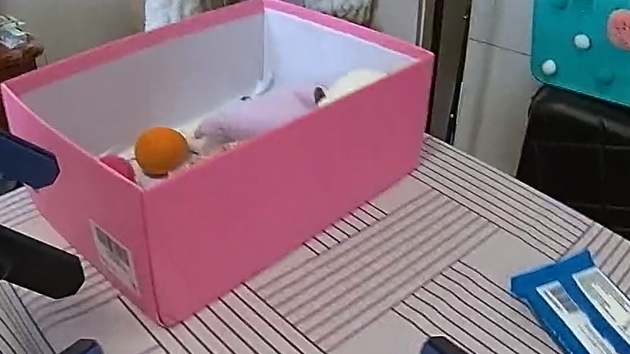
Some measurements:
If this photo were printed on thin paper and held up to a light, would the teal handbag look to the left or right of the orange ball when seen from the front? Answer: right
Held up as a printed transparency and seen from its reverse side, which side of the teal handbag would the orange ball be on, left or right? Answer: right
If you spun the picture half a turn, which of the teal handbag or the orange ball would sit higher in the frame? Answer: the orange ball
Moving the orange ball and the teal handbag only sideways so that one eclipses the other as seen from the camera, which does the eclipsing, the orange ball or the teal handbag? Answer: the orange ball
